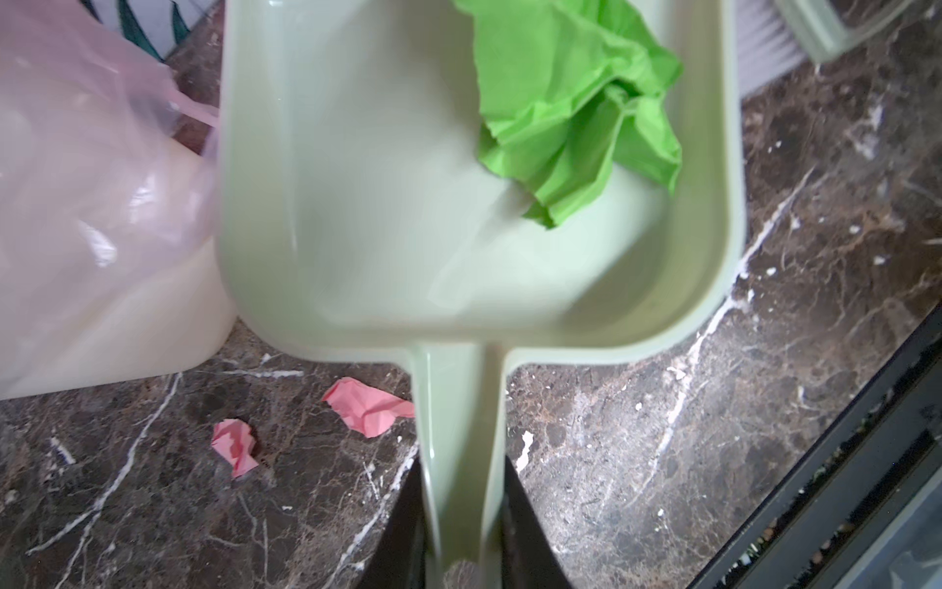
(1) Sorting items by how far they are from the camera, farthest first, does the pale green plastic dustpan @ (384, 258) come after the pink torn paper scrap @ (364, 406)?
Solution: yes
(2) Compared with the pink torn paper scrap @ (364, 406), does the pale green plastic dustpan @ (384, 258) need the focus ring turned more toward minimum focus?
Solution: yes
